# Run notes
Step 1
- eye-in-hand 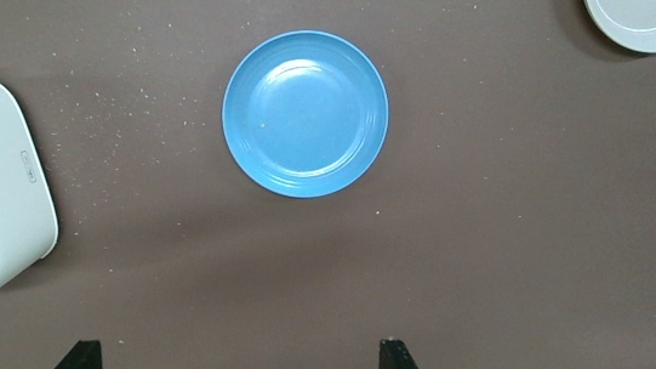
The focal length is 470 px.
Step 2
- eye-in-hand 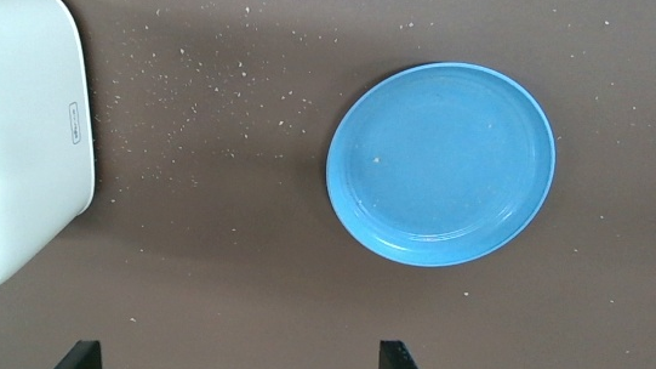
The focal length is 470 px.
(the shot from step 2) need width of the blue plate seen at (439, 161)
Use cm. About 19.8 centimetres.
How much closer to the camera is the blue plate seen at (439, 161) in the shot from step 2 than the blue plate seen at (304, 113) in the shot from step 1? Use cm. 14.1 centimetres.
